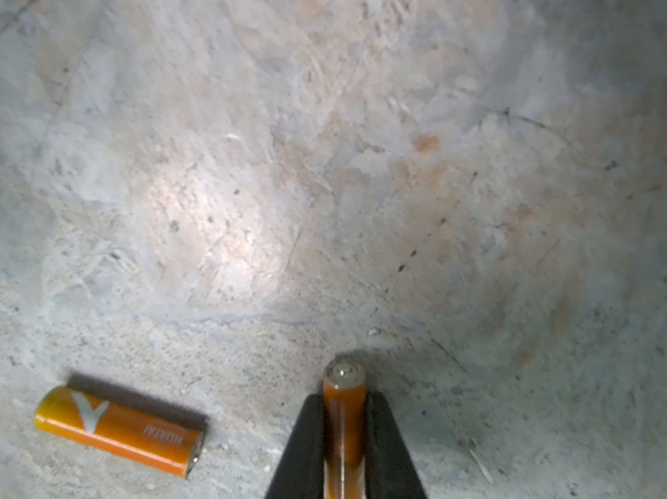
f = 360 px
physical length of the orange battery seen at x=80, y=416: 4.4 cm
